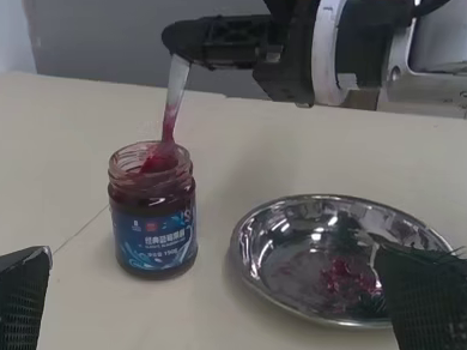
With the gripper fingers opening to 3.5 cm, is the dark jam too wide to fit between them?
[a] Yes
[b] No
a
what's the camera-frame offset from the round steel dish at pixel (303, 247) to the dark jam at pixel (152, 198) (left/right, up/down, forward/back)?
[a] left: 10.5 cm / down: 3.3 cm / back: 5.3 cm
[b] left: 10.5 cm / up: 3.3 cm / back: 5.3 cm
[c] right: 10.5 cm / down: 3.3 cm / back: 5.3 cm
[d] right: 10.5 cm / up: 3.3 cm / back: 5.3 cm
b
